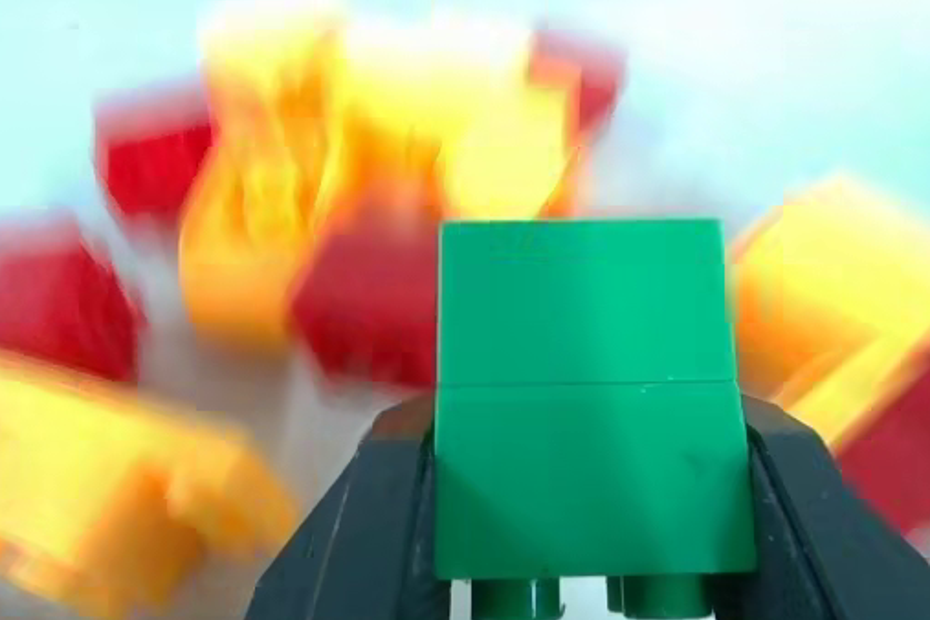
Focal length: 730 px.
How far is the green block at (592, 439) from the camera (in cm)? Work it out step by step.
Physical size: about 4.0 cm
Edges: (589, 220), (595, 574)
Size in pixels = sqrt((595 - 589)^2 + (574 - 220)^2) = 354 px
Distance from the camera = focal length * physical size / size in pixels = 730 * 4.0 / 354 = 8.2 cm
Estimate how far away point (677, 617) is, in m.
0.075
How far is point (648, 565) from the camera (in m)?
0.073
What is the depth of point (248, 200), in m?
0.172
